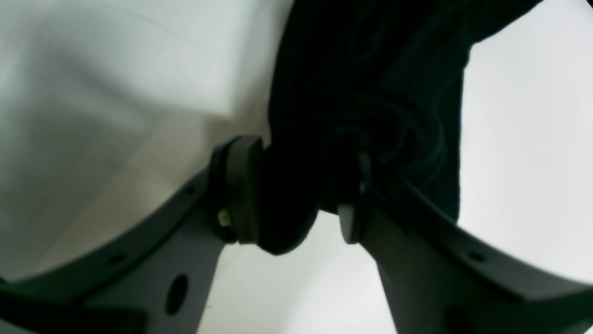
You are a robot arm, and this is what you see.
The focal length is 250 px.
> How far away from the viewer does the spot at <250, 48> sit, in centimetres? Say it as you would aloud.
fourteen centimetres
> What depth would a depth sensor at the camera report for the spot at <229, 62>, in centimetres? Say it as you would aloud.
fourteen centimetres
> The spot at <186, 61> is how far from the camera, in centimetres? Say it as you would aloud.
fourteen centimetres
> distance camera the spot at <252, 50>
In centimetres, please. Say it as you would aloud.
fourteen centimetres
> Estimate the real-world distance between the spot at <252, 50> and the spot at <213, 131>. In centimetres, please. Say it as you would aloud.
five centimetres
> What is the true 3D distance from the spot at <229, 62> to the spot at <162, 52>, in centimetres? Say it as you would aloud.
four centimetres
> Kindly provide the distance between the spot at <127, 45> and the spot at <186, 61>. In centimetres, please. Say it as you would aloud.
three centimetres
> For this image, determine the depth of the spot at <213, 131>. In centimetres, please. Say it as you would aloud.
fifteen centimetres
